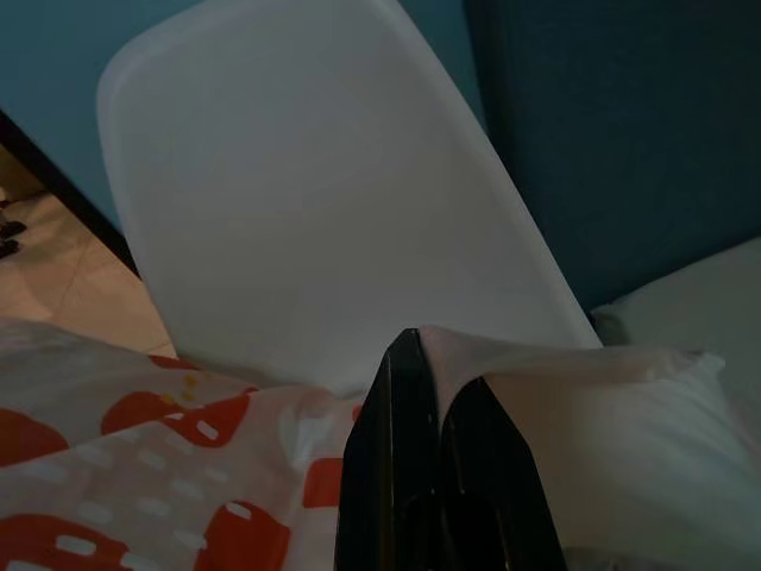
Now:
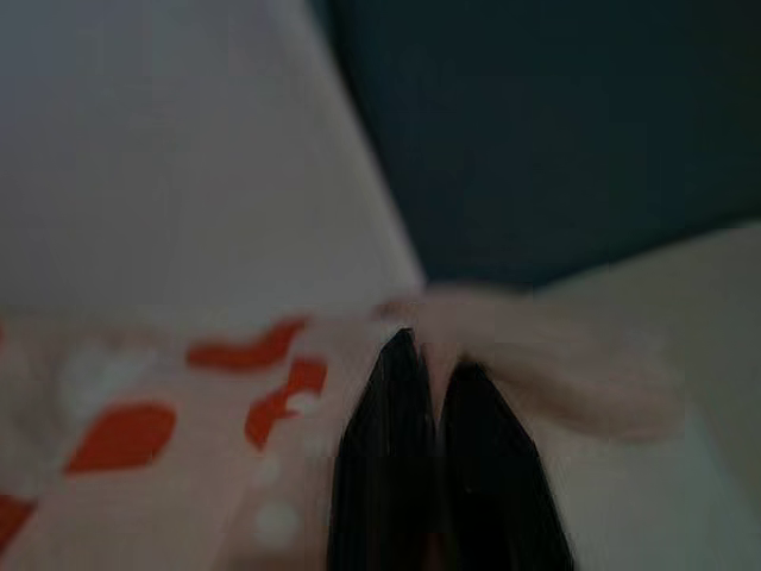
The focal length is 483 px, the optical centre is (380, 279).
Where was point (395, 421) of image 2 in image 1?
on the gripper
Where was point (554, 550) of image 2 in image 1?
on the gripper
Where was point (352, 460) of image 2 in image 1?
on the gripper
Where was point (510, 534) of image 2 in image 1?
on the gripper
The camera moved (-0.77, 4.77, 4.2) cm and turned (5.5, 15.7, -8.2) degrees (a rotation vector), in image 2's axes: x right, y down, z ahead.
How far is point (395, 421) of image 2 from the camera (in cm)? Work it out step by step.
Match in image 1: it moves with the camera, so can't triangulate
Depth by eye: about 7.8 cm
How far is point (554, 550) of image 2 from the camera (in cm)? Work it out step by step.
Match in image 1: it moves with the camera, so can't triangulate
Depth by eye: about 6.2 cm
